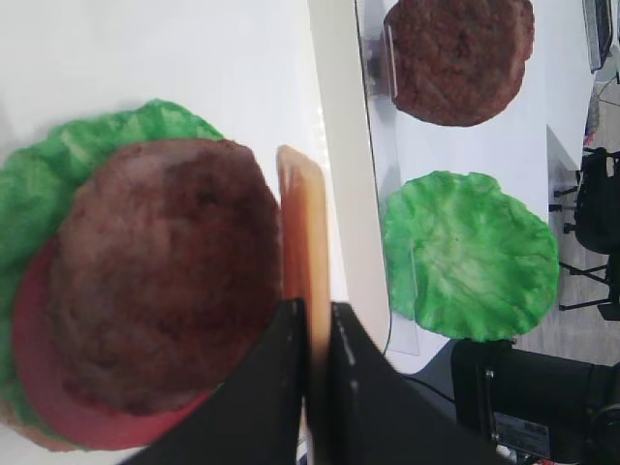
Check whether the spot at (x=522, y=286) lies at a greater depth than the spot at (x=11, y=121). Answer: yes
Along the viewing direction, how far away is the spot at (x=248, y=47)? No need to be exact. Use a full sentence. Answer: The spot at (x=248, y=47) has a depth from the camera of 23 centimeters.
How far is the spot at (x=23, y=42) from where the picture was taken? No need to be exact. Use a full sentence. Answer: The range from the camera to the spot at (x=23, y=42) is 16 centimeters.
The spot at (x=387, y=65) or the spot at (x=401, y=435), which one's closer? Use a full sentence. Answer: Depth-wise, of the spot at (x=401, y=435) and the spot at (x=387, y=65), the nearer is the spot at (x=401, y=435).
